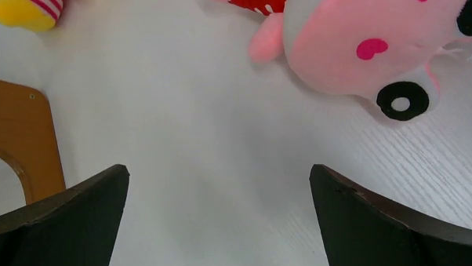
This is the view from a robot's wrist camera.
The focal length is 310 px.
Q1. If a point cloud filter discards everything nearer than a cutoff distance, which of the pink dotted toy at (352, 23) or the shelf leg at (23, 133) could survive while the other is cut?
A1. the shelf leg

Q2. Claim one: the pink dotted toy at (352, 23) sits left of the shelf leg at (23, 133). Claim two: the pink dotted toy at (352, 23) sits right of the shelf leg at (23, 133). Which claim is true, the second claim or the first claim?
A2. the second claim

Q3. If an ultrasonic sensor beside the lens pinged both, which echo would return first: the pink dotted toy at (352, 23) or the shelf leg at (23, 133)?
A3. the pink dotted toy

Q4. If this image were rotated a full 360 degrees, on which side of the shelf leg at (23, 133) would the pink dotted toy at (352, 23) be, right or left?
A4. right

